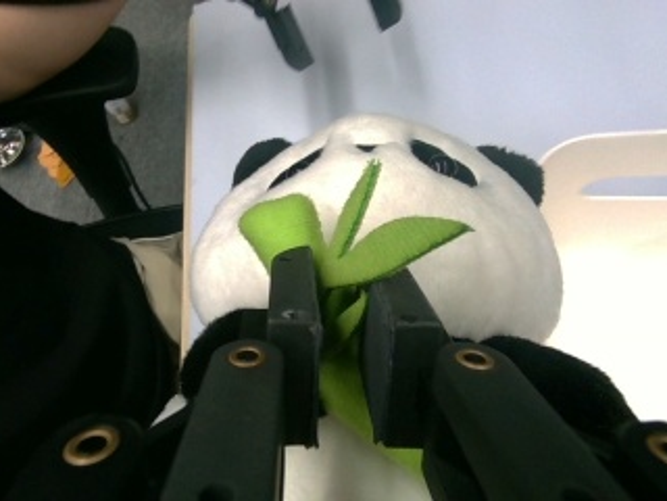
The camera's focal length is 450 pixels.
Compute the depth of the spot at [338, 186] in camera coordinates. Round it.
roughly 5 inches
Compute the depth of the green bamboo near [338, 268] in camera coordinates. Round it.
roughly 4 inches
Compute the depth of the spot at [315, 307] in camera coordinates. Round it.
roughly 3 inches
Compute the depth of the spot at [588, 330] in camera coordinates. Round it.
roughly 14 inches
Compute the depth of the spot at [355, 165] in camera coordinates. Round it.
roughly 5 inches
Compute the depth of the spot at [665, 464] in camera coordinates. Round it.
roughly 2 inches
